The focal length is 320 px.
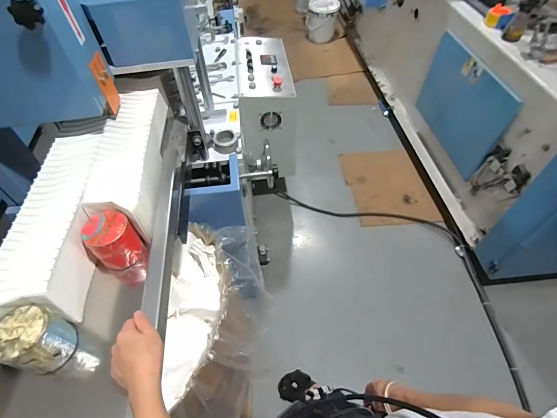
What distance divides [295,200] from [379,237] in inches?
18.87

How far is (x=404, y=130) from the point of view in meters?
1.981

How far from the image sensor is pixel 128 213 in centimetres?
60.2

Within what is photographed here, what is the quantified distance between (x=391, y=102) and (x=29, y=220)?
208.5 centimetres

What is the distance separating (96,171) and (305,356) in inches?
43.90

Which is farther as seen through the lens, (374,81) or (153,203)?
(374,81)

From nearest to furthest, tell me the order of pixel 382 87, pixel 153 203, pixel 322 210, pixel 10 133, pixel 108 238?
1. pixel 108 238
2. pixel 153 203
3. pixel 10 133
4. pixel 322 210
5. pixel 382 87

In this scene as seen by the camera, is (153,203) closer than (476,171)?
Yes

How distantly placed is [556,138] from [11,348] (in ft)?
4.895

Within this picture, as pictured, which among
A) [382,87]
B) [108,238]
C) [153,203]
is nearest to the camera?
[108,238]

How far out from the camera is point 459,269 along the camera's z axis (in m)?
1.486

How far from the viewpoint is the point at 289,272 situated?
1.574 metres

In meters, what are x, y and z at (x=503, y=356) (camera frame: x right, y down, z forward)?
(0.860, 0.566, 1.302)

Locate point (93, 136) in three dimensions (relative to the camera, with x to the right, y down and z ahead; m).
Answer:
(-0.431, -0.169, 0.731)

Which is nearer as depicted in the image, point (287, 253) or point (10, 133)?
point (10, 133)

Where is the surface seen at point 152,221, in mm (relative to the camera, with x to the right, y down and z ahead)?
(-260, 25, 654)

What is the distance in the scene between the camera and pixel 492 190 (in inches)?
54.55

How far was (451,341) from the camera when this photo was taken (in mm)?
1363

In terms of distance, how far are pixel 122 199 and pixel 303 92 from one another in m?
2.152

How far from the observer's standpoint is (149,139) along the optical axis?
0.711 metres

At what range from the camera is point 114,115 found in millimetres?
758

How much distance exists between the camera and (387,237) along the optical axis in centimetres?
158.3

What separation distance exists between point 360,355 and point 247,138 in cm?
101.6
